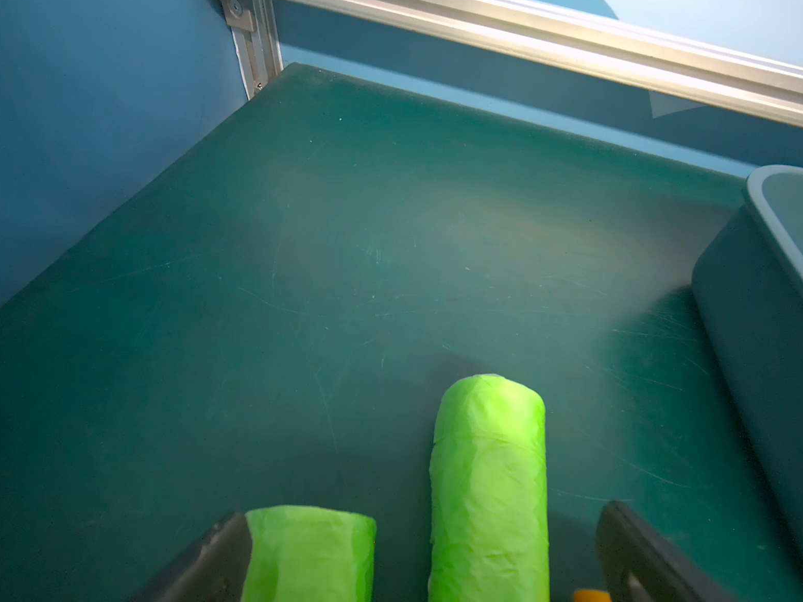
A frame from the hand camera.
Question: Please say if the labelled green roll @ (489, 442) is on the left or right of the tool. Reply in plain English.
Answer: Right, I think.

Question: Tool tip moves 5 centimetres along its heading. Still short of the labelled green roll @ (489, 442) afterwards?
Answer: No

